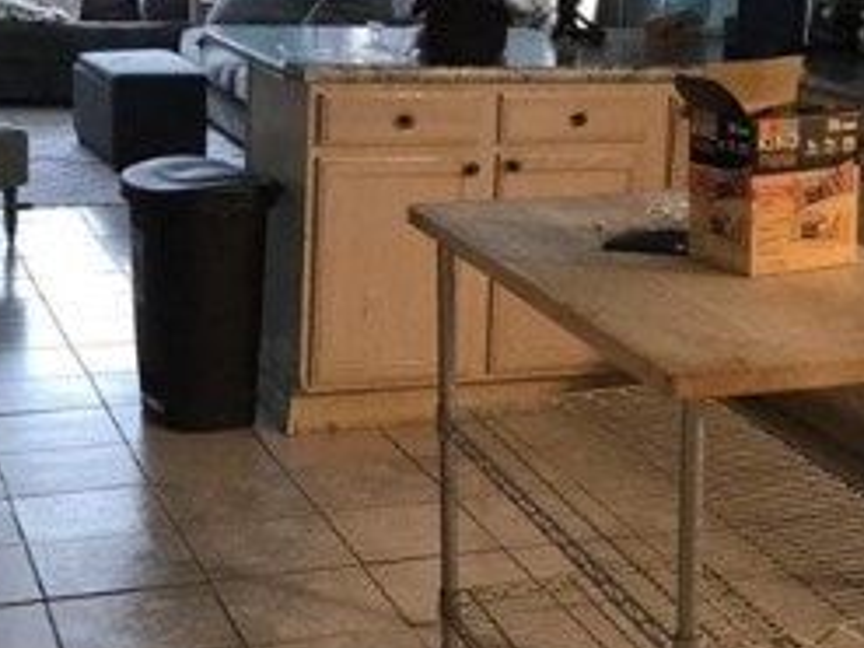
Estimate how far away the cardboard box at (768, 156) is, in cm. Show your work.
Opposite edges: (769, 60), (768, 277)
Physical size ≈ 28.1 cm
Apparent size = √((769 - 768)² + (277 - 60)²) = 217 px
Focal length ≈ 1700 px
Distance = focal length · physical size / apparent size = 1700 · 28.1 / 217 = 220.1 cm
